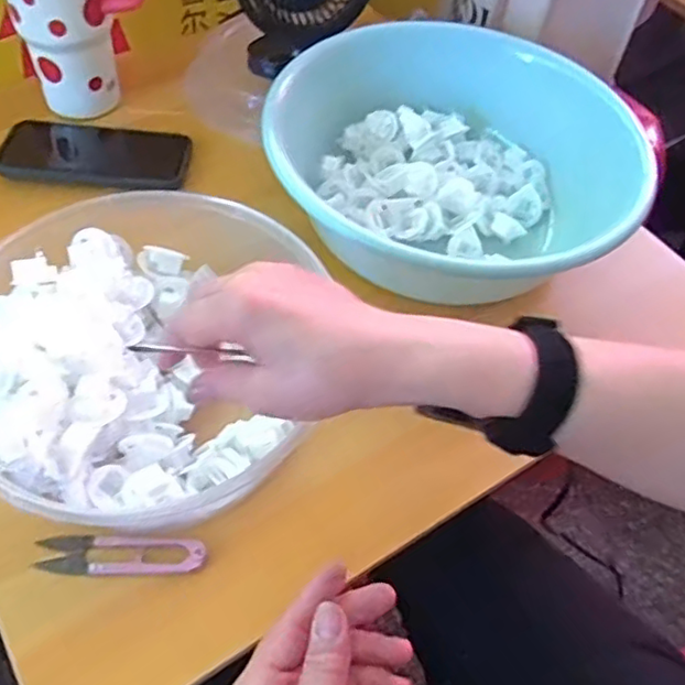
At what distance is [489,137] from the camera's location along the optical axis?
64.1 cm

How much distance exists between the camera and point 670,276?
61.5cm

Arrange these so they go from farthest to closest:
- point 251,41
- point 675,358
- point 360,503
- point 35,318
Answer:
point 251,41 > point 360,503 > point 35,318 > point 675,358

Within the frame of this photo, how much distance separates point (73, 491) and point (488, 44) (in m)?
0.49

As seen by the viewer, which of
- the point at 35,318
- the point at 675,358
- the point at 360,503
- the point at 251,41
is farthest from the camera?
the point at 251,41

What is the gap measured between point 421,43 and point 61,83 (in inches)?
13.01

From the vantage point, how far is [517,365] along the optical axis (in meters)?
0.30

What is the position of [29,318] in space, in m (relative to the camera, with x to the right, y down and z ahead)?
(-0.193, -0.015, 0.412)

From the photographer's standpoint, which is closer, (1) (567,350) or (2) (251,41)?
(1) (567,350)

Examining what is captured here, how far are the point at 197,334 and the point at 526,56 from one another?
42.8cm

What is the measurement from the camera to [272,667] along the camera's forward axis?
0.33 meters

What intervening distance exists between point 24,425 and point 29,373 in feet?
0.12

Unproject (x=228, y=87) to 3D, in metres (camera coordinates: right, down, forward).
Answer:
(-0.112, -0.251, 0.663)

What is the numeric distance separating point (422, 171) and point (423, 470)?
0.894 ft

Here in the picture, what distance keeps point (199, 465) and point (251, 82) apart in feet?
1.30

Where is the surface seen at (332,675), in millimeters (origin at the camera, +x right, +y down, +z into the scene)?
(-5, 156, 318)

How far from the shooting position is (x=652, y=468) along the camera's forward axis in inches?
13.19

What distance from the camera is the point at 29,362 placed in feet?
1.29

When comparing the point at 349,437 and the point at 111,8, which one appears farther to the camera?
the point at 111,8

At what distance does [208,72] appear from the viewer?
0.68 m

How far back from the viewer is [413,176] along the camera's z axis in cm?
58.7

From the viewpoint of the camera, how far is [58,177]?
0.58 metres

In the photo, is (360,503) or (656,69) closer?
(360,503)
